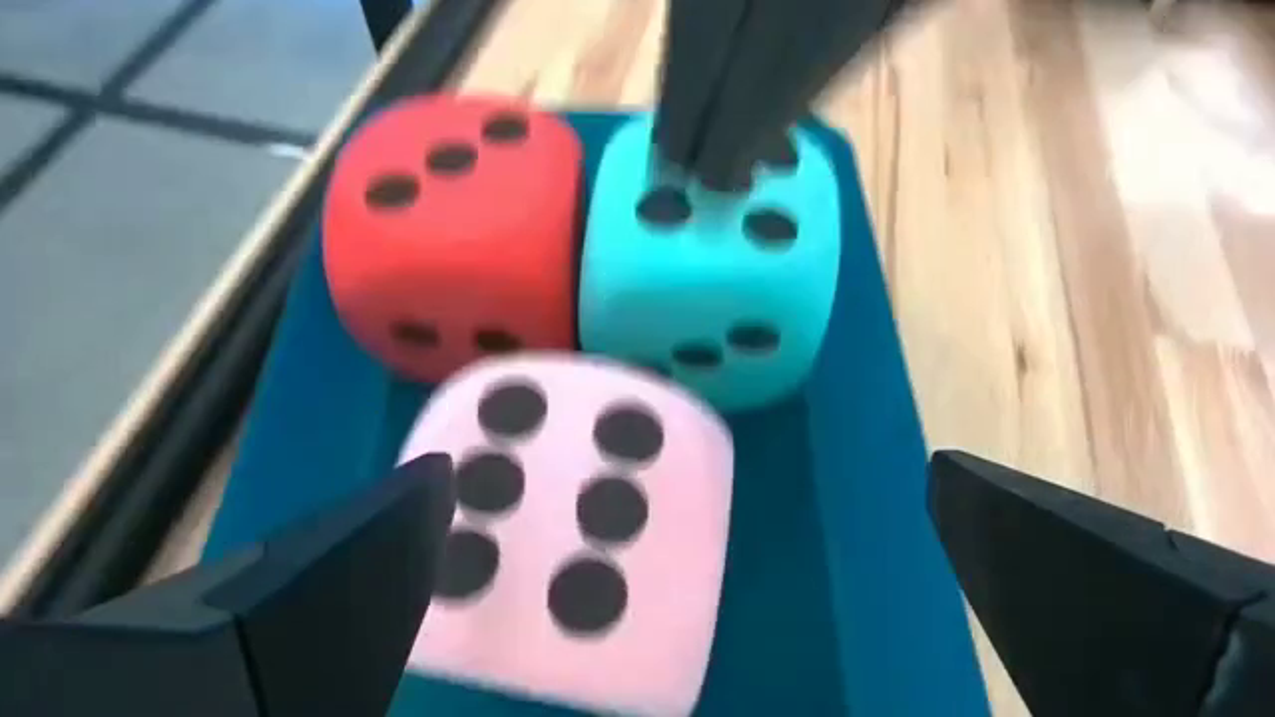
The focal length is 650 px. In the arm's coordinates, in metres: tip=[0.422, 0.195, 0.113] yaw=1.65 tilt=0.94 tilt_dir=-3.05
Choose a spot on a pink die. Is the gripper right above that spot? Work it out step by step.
Pink die: at (572, 608)
Where the gripper would land: (690, 551)
Error right in the picture ~ -0.025 m
Error up in the picture ~ -0.012 m
Picture right, in the arm's axes = (cos(yaw), sin(yaw)) = (cos(1.65), sin(1.65)) = (-0.079, 0.997)
Picture up, in the arm's axes = (-sin(yaw), cos(yaw)) = (-0.997, -0.079)
Move = error right * picture right + error up * picture up = -0.025 * (-0.079, 0.997) + (-0.012) * (-0.997, -0.079) = (0.014, -0.024) m
Target = tip + move = (0.422, 0.195) + (0.014, -0.024) = (0.436, 0.171) m
Length of the move = sqrt(0.014**2 + (-0.024)**2) = 0.028 m
Lined up (within 0.02 m)? 0.028 >= 0.02, so no
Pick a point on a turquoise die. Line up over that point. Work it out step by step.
Turquoise die: at (706, 287)
Where the gripper would land: (690, 551)
Error right in the picture ~ 0.007 m
Error up in the picture ~ 0.081 m
Picture right, in the arm's axes = (cos(yaw), sin(yaw)) = (cos(1.65), sin(1.65)) = (-0.079, 0.997)
Picture up, in the arm's axes = (-sin(yaw), cos(yaw)) = (-0.997, -0.079)
Move = error right * picture right + error up * picture up = 0.007 * (-0.079, 0.997) + 0.081 * (-0.997, -0.079) = (-0.081, 0.001) m
Target = tip + move = (0.422, 0.195) + (-0.081, 0.001) = (0.341, 0.196) m
Length of the move = sqrt((-0.081)**2 + 0.001**2) = 0.081 m
Lined up before moving (within 0.02 m)? 0.081 >= 0.02, so no
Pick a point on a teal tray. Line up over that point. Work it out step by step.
Teal tray: at (843, 634)
Where the gripper would land: (690, 551)
Error right in the picture ~ 0.054 m
Error up in the picture ~ -0.002 m
Picture right, in the arm's axes = (cos(yaw), sin(yaw)) = (cos(1.65), sin(1.65)) = (-0.079, 0.997)
Picture up, in the arm's axes = (-sin(yaw), cos(yaw)) = (-0.997, -0.079)
Move = error right * picture right + error up * picture up = 0.054 * (-0.079, 0.997) + (-0.002) * (-0.997, -0.079) = (-0.002, 0.054) m
Target = tip + move = (0.422, 0.195) + (-0.002, 0.054) = (0.420, 0.249) m
Length of the move = sqrt((-0.002)**2 + 0.054**2) = 0.054 m
Lined up before moving (within 0.02 m)? 0.054 >= 0.02, so no
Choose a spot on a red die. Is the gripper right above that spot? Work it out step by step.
Red die: at (453, 190)
Where the gripper would land: (690, 551)
Error right in the picture ~ -0.069 m
Error up in the picture ~ 0.109 m
Picture right, in the arm's axes = (cos(yaw), sin(yaw)) = (cos(1.65), sin(1.65)) = (-0.079, 0.997)
Picture up, in the arm's axes = (-sin(yaw), cos(yaw)) = (-0.997, -0.079)
Move = error right * picture right + error up * picture up = -0.069 * (-0.079, 0.997) + 0.109 * (-0.997, -0.079) = (-0.103, -0.077) m
Target = tip + move = (0.422, 0.195) + (-0.103, -0.077) = (0.319, 0.118) m
Length of the move = sqrt((-0.103)**2 + (-0.077)**2) = 0.129 m
Lined up (within 0.02 m)? 0.129 >= 0.02, so no
